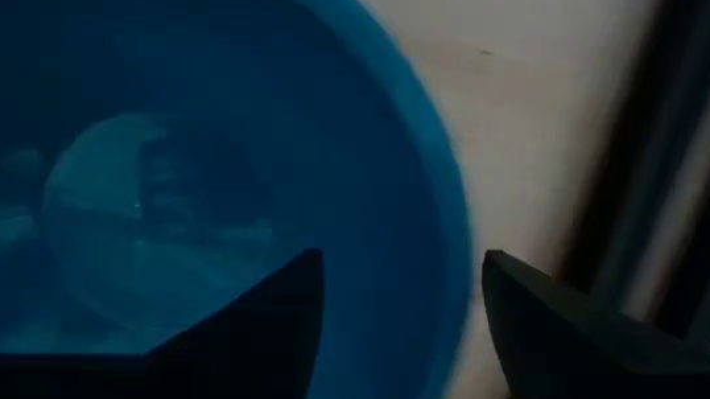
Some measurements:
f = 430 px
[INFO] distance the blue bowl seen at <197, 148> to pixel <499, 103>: 10.9 centimeters
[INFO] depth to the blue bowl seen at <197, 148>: 14.4 centimeters
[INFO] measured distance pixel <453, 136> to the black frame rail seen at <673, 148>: 9.9 centimeters
